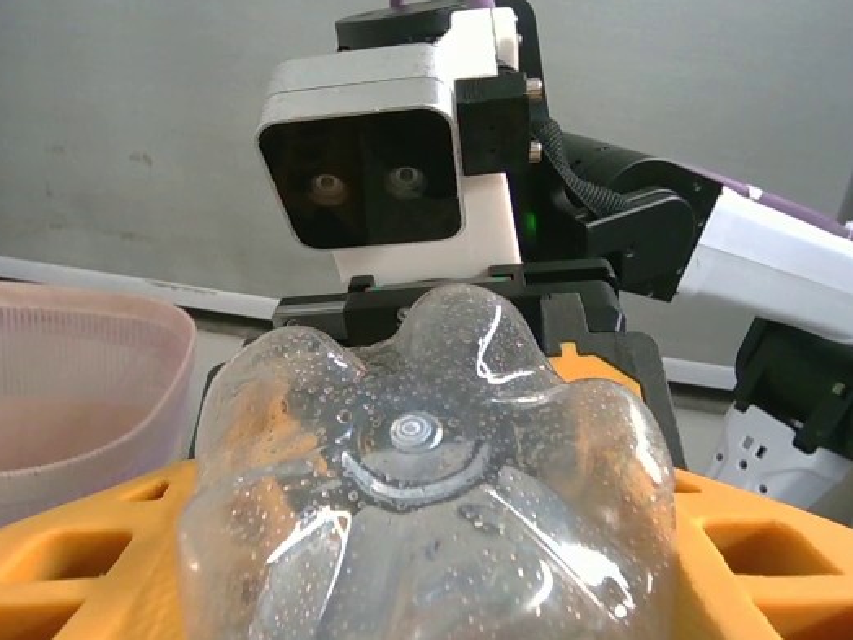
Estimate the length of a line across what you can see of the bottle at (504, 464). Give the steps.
Physical span ~ 4.9 cm
Endpoints: (196, 464), (671, 464)
Span in the image = 671 - 196 = 475 px
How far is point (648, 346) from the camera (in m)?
0.146
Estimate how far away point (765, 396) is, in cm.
40.3
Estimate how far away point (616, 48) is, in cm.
67.2
